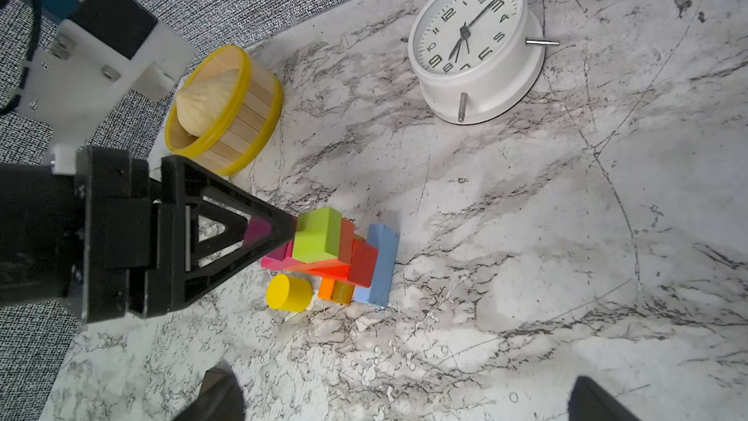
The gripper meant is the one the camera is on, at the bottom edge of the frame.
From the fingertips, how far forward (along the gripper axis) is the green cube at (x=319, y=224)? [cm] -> 13.6 centimeters
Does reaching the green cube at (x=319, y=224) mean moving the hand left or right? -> left
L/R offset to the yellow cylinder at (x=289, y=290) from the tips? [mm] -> 104 millimeters to the left
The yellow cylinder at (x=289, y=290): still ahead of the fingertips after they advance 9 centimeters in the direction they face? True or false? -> true
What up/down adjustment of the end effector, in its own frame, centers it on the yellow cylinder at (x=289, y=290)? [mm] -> 112 millimeters down
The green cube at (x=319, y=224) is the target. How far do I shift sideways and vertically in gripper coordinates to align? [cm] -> 5.7 centimeters to the left, 2.4 centimeters down
